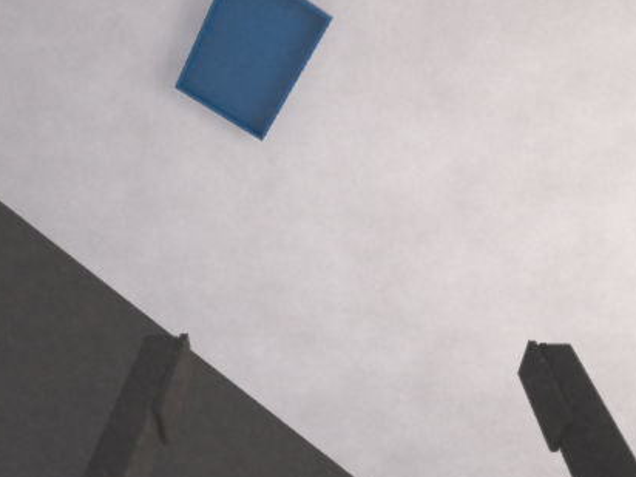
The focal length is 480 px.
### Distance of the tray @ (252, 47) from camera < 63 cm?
Yes

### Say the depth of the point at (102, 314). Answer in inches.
67.8 in, roughly.

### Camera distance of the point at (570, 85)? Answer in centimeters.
Approximately 32.7 cm.

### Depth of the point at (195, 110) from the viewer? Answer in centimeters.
Looks like 37.2 cm.

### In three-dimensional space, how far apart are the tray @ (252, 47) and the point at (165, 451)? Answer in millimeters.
Just about 2087 mm.

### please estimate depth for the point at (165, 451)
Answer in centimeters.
206.2 cm.

